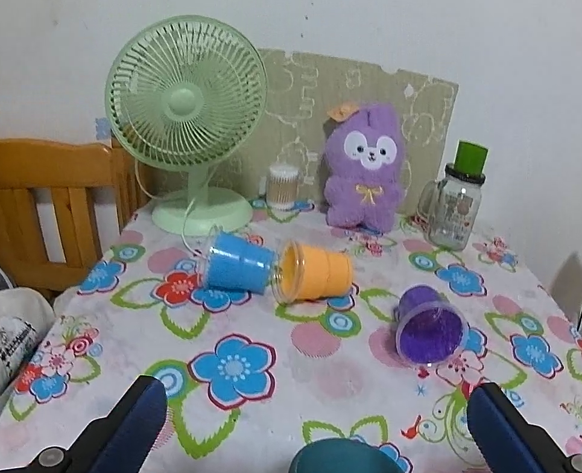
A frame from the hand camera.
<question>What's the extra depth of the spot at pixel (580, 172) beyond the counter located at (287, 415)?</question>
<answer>0.390m</answer>
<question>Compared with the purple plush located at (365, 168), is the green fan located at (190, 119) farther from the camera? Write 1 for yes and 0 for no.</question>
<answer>0</answer>
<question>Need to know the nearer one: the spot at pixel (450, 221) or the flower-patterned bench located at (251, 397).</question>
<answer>the flower-patterned bench located at (251, 397)</answer>
